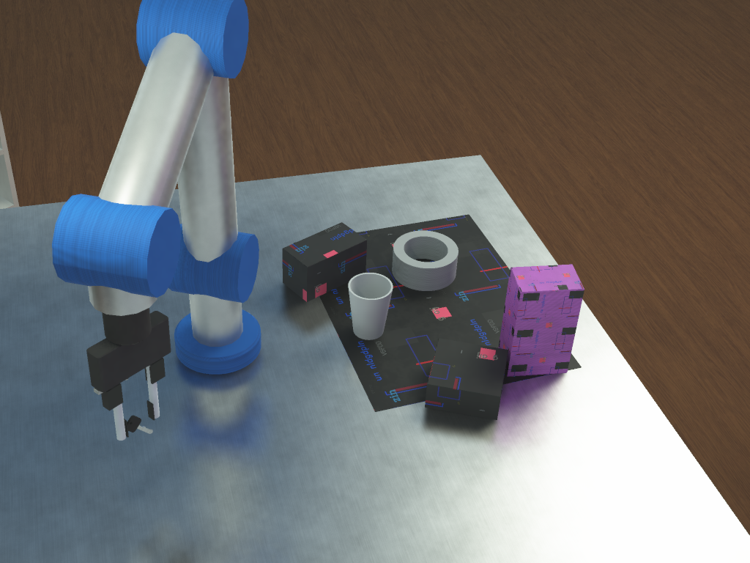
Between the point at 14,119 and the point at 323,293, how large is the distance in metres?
2.28

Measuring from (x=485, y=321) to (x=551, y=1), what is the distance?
330.3 cm

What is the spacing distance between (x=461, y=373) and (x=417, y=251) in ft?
1.16

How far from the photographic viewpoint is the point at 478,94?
3.89 metres

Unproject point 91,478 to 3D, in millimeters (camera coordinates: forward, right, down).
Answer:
(1391, -383, 266)

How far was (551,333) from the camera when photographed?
154.3 centimetres

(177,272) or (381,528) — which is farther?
(177,272)

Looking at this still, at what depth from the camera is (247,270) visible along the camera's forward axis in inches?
59.02

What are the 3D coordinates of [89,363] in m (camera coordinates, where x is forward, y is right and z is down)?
(1.209, -0.335, 0.097)

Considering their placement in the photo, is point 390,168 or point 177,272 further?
point 390,168

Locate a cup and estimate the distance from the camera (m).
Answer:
(369,303), 1.585 m

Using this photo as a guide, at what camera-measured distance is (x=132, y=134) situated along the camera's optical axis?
1181 millimetres

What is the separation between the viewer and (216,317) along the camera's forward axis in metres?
1.53

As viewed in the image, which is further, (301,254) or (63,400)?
(301,254)

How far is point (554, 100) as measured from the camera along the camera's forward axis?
12.705 feet

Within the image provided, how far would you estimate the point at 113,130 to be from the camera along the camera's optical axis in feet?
11.66

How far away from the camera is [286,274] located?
173.0cm

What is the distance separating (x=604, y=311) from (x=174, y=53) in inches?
74.78
